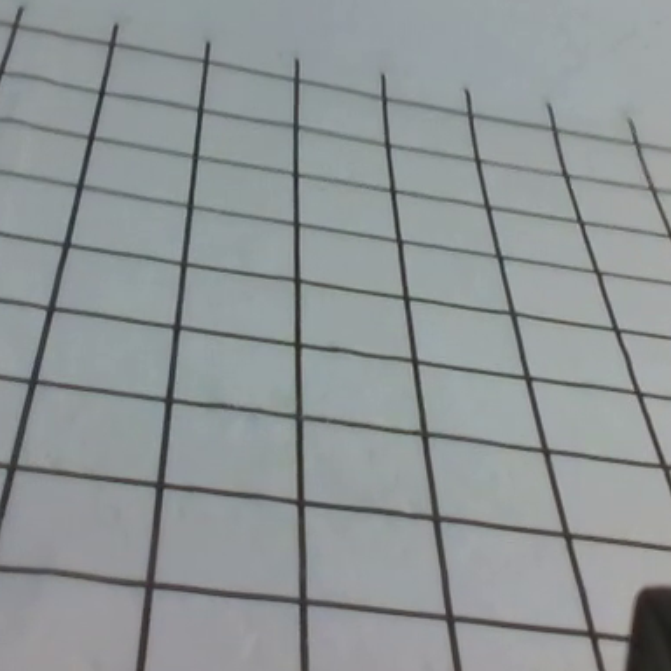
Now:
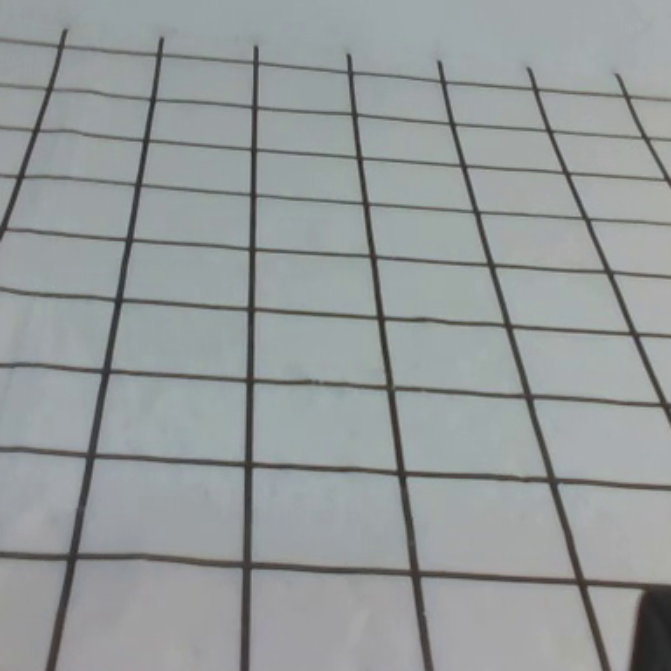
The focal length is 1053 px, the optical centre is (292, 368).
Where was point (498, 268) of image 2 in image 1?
[413, 301]
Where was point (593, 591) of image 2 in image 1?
[459, 627]
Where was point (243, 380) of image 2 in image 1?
[163, 399]
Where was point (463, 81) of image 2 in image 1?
[403, 99]
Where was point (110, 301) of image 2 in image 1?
[43, 309]
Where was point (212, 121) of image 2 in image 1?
[157, 122]
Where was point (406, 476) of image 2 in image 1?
[304, 505]
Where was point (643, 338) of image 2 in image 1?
[536, 382]
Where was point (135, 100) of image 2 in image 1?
[84, 92]
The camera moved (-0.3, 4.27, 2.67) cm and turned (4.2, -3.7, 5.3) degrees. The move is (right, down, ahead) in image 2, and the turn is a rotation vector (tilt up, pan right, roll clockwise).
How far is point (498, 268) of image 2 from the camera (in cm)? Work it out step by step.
Same point in image 1: (413, 301)
Lens distortion: small
Without the rotation = (413, 301) rotated by (-4.2, 3.7, -5.3) degrees = (479, 364)
Parallax in y = 364 − 268 = 96 px
Pixels from centre = 364 − 368 = -4 px
Depth = (focal length × move down − pixels from centre × move ahead) / parallax = (1053 × 4.27 − (-4) × 2.67) / 96 = (4496.31 − (-10.68)) / 96 = 4506.99 / 96 = 46.9 cm
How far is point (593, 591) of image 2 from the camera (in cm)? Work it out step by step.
Same point in image 1: (459, 627)
Lens distortion: small
Without the rotation = (459, 627) rotated by (-4.2, 3.7, -5.3) degrees = (562, 694)
Parallax in y = 694 − 591 = 103 px
Pixels from centre = 694 − 368 = 326 px
Depth = (focal length × move down − pixels from centre × move ahead) / parallax = (1053 × 4.27 − 326 × 2.67) / 103 = (4496.31 − 870.42) / 103 = 3625.89 / 103 = 35.2 cm
